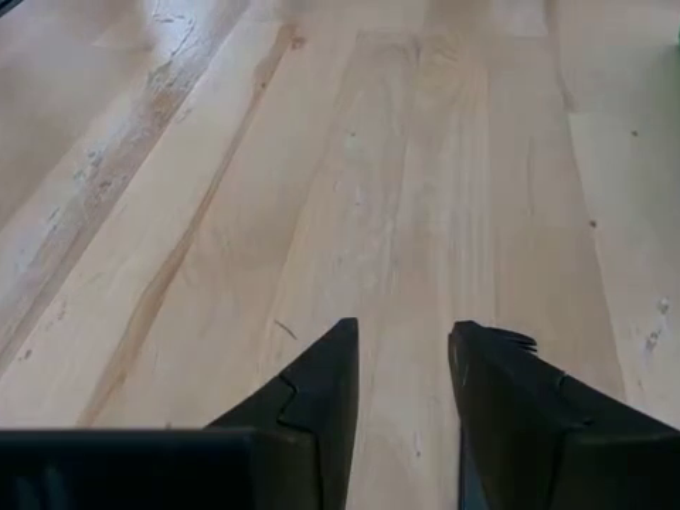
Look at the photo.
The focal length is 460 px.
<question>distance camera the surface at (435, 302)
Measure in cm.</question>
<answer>Approx. 19.3 cm</answer>
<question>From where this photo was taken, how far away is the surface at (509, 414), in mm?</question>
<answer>Approx. 72 mm</answer>
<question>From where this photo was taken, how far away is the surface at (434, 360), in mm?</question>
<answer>Approx. 177 mm</answer>
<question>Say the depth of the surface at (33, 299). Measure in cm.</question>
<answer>Approx. 19.8 cm</answer>
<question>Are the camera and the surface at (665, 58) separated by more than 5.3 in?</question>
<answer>Yes</answer>
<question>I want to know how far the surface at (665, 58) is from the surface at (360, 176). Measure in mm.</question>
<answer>Approx. 246 mm</answer>
